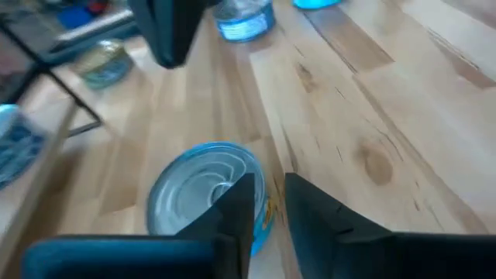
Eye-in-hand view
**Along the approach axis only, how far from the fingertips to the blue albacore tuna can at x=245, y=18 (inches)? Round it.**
10 in

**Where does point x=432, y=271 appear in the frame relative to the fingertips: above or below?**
Below

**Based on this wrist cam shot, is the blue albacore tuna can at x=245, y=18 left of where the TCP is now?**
Yes

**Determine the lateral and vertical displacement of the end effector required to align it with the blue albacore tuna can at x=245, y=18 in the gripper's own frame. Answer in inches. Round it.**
Left: 1 in and up: 4 in

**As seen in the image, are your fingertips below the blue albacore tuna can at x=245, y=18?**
Yes

